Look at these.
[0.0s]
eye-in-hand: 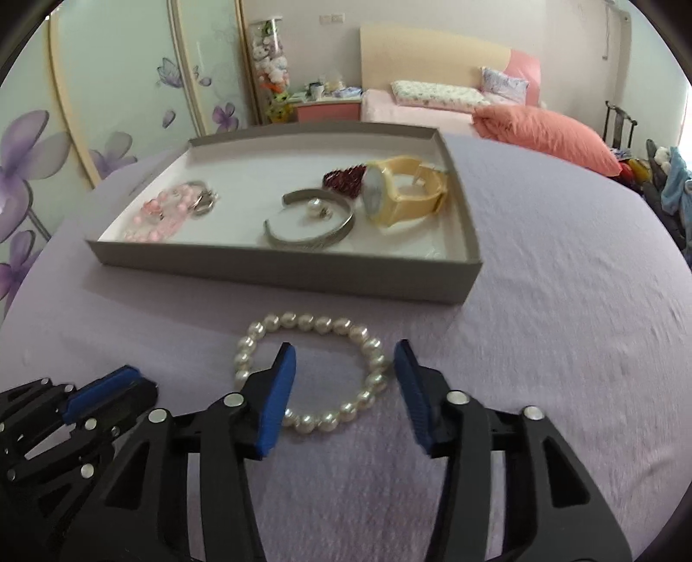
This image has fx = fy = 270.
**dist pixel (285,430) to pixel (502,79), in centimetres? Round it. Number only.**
230

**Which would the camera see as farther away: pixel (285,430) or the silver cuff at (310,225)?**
silver cuff at (310,225)

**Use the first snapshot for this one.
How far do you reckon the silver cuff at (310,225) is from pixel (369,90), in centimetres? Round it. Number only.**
200

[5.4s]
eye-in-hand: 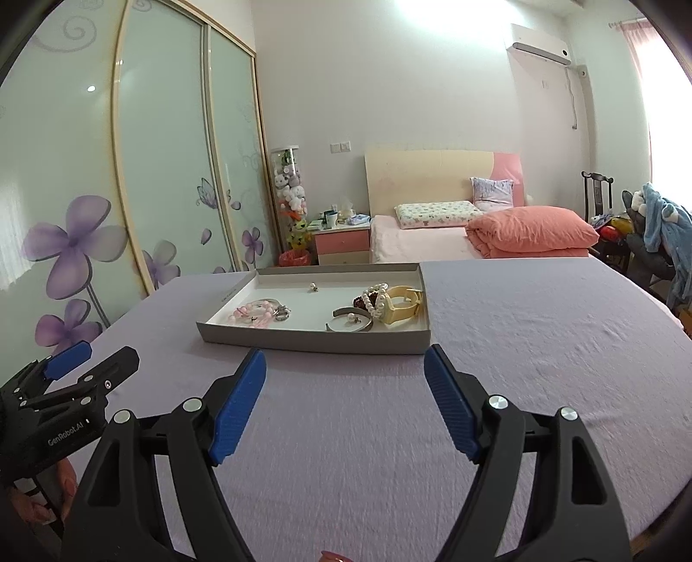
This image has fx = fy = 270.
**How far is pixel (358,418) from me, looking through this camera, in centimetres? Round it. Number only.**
23

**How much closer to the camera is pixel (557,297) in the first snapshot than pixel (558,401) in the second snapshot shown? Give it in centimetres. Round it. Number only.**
4

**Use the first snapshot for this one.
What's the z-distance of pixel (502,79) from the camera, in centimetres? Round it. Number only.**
130

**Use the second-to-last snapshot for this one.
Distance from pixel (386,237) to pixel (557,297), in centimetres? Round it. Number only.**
13

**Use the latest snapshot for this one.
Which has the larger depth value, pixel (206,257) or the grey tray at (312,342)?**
pixel (206,257)

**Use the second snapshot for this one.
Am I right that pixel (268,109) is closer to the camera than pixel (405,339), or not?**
no

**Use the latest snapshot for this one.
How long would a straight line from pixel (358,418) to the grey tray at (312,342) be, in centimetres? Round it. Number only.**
12

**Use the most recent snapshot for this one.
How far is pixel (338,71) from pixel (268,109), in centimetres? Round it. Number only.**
72

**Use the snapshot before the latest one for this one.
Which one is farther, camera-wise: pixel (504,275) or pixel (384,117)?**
pixel (384,117)

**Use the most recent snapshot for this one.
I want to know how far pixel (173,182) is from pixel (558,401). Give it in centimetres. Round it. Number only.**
155

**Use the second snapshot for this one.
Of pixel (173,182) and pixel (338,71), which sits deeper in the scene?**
pixel (338,71)

